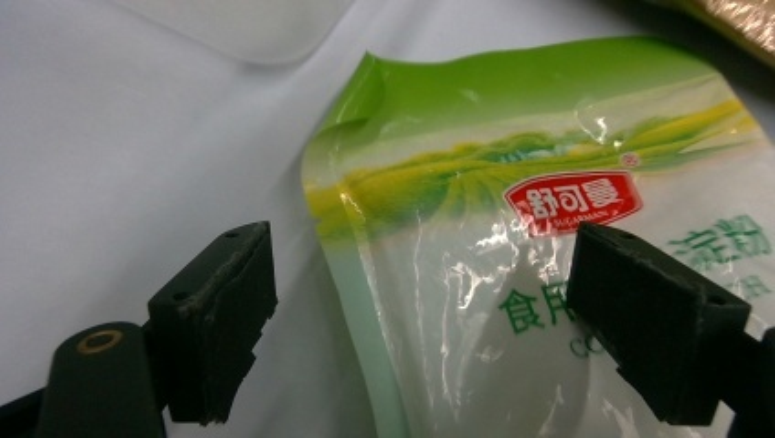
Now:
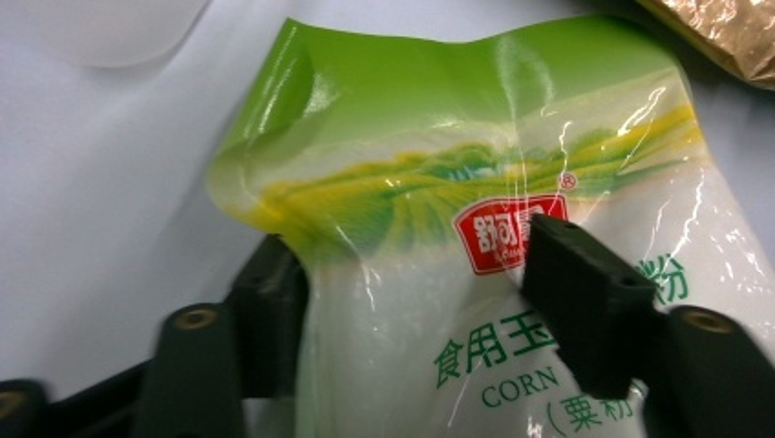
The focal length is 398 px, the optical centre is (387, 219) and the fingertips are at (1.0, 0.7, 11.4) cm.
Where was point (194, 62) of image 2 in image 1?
[324, 64]
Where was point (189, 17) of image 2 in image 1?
[325, 27]
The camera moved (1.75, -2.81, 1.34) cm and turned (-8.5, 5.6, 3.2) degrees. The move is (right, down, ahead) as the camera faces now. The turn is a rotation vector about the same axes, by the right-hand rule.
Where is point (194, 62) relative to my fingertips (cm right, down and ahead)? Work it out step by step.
Same point in image 1: (324, 64)
Lens distortion: small
Without the rotation = (324, 64) rotated by (8.5, -5.6, -3.2) degrees = (266, -8)
Parallax in x = 266 − 194 = 72 px
Pixels from centre = 266 − 387 = -121 px
Depth = (focal length × move right − pixels from centre × move ahead) ÷ parallax = (398 × 1.75 − (-121) × 1.34) ÷ 72 = (696.5 − (-162.14)) ÷ 72 = 858.64 ÷ 72 = 11.9 cm
Right of the camera = (x − centre x) × depth ÷ focal length = (194 − 387) × 11.9 ÷ 398 = -5.8 cm
Down from the camera = (y − centre y) × depth ÷ focal length = (62 − 219) × 11.9 ÷ 398 = -4.7 cm
From the fingertips = (right, down, depth) − fingertips = (-5.8, -4.7, 11.9) − (1.0, 0.7, 11.4) = (-6.8, -5.4, 0.5) cm
Between the fingers? no
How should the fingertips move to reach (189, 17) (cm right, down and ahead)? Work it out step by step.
Same point in image 1: (325, 27)
Lens distortion: small
Without the rotation = (325, 27) rotated by (8.5, -5.6, -3.2) degrees = (263, -52)
Parallax in x = 263 − 189 = 74 px
Pixels from centre = 263 − 387 = -124 px
Depth = (focal length × move right − pixels from centre × move ahead) ÷ parallax = (398 × 1.75 − (-124) × 1.34) ÷ 74 = (696.5 − (-166.16)) ÷ 74 = 862.66 ÷ 74 = 11.7 cm
Right of the camera = (x − centre x) × depth ÷ focal length = (189 − 387) × 11.7 ÷ 398 = -5.8 cm
Down from the camera = (y − centre y) × depth ÷ focal length = (17 − 219) × 11.7 ÷ 398 = -5.9 cm
From the fingertips = (right, down, depth) − fingertips = (-5.8, -5.9, 11.7) − (1.0, 0.7, 11.4) = (-6.8, -6.6, 0.3) cm
Between the fingers? no
